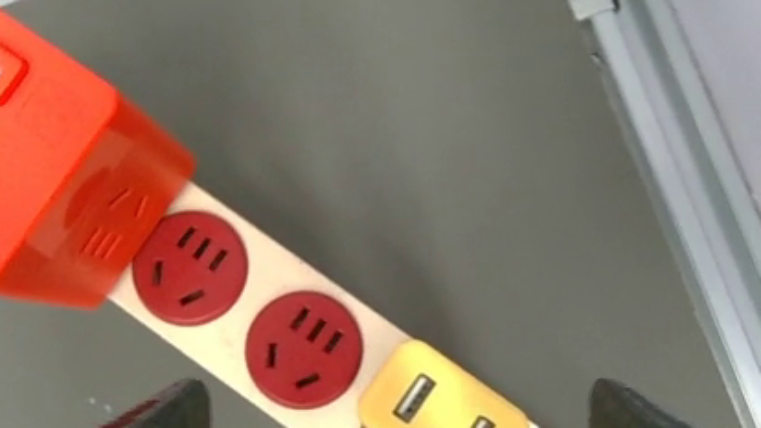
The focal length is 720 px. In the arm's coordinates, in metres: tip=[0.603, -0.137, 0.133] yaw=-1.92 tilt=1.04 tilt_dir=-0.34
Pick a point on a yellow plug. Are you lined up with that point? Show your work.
Yellow plug: pixel (431, 410)
Spot straight below the gripper: (400, 400)
Gap right in the image: about 0.008 m
Gap up in the image: about -0.002 m
Image right, in the arm's axes = (cos(yaw), sin(yaw)) = (cos(-1.92), sin(-1.92)) = (-0.342, -0.940)
Image up, in the arm's axes = (-sin(yaw), cos(yaw)) = (0.940, -0.342)
Move = gap right * image right + gap up * image up = 0.008 * (-0.342, -0.940) + (-0.002) * (0.940, -0.342) = (-0.005, -0.007) m
New position = tip + move = (0.603, -0.137) + (-0.005, -0.007) = (0.598, -0.144) m
Distance to move = sqrt((-0.005)^2 + (-0.007)^2) = 0.009 m
Lined up (within 0.02 m)? 0.009 < 0.02, so yes
